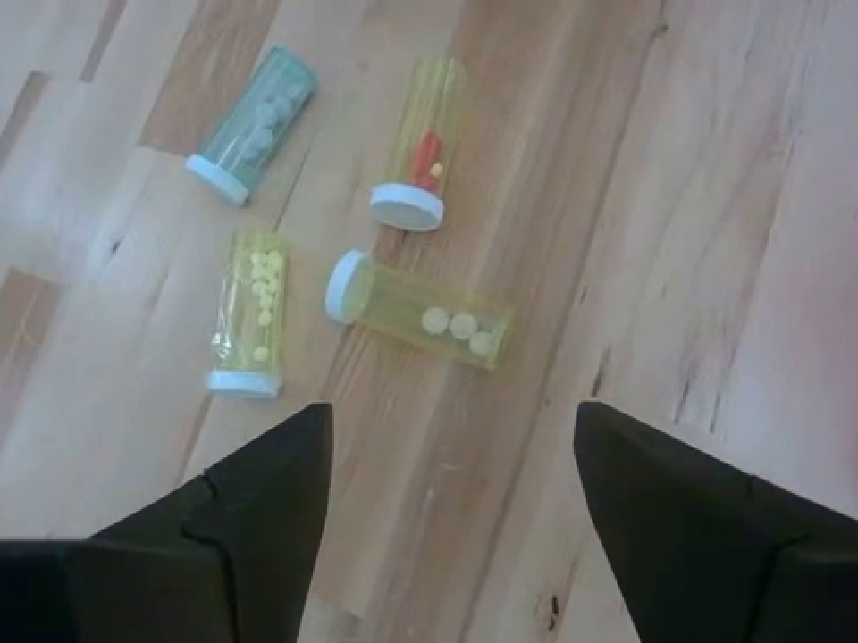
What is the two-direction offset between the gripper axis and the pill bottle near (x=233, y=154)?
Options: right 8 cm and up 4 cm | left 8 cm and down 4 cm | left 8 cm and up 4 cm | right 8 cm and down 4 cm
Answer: left 8 cm and up 4 cm
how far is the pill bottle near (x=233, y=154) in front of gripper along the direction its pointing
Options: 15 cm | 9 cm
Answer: 15 cm
